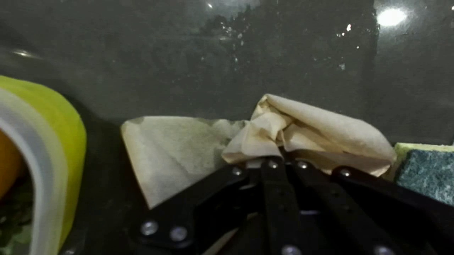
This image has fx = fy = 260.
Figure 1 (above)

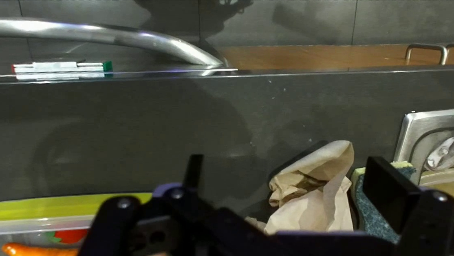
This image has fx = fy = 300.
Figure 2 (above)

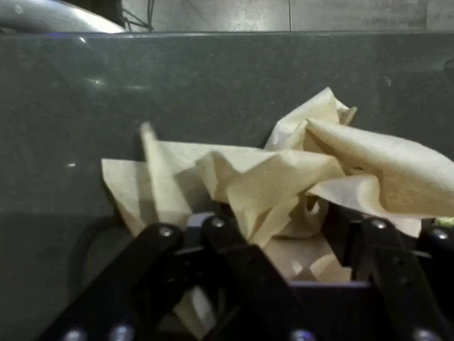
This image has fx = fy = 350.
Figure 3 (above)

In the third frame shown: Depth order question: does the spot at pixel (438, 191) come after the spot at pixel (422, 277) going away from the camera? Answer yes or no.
Yes
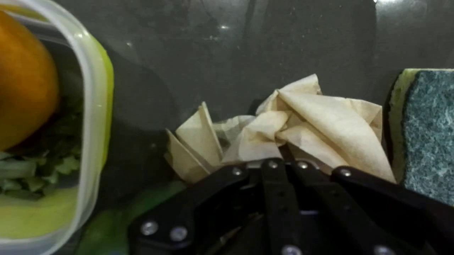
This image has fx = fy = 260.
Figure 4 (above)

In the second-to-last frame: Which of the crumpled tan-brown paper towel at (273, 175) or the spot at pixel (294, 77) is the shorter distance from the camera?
The crumpled tan-brown paper towel at (273, 175)
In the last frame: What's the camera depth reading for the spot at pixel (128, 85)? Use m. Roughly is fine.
0.17 meters
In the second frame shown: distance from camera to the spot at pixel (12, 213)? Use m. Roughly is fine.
0.30 meters
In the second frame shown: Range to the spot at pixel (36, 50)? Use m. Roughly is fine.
0.84 meters
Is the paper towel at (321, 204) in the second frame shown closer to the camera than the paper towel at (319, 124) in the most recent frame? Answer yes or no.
No
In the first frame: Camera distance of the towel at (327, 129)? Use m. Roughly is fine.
0.14 meters
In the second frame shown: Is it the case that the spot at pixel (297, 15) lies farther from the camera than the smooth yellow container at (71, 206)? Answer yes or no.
Yes
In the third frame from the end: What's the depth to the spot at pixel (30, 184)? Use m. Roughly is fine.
0.33 meters
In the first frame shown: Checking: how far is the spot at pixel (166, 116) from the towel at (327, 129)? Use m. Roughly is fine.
0.09 meters
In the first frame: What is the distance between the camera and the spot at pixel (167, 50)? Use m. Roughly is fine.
0.15 meters
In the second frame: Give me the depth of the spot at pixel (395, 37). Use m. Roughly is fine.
1.17 meters
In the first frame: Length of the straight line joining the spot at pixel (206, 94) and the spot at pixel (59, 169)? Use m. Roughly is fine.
0.09 meters
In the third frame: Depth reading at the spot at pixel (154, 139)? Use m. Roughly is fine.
0.16 meters
